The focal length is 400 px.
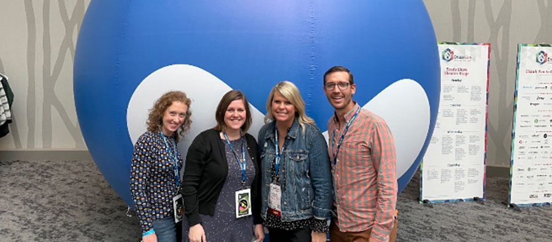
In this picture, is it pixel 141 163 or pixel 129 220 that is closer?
pixel 141 163

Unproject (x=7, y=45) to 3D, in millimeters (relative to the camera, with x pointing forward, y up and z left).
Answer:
(4371, 815, 2911)

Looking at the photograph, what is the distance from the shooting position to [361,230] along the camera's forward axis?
1415 millimetres

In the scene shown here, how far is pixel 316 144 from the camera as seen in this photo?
4.71 feet

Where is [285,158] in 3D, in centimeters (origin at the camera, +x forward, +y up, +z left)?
(144, -13, -3)

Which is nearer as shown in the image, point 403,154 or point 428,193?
point 403,154

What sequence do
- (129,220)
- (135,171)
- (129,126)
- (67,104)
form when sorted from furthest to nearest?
(67,104), (129,220), (129,126), (135,171)

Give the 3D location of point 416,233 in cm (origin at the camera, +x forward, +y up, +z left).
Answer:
(253, -70, -88)

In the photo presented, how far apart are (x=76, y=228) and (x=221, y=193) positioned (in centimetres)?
155

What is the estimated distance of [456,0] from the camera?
12.9ft

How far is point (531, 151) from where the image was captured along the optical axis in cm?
304

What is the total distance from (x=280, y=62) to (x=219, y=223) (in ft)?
2.19

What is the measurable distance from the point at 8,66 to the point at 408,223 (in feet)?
14.3

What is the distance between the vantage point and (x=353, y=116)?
1384 mm

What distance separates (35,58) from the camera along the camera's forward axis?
173 inches

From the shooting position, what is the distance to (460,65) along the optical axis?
10.2ft

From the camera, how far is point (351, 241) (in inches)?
58.1

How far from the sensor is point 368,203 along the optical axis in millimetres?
1399

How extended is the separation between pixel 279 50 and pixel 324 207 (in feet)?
2.10

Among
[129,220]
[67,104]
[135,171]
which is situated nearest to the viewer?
[135,171]

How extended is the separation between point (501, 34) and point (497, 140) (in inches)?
41.3

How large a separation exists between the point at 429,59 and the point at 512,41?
2457 millimetres
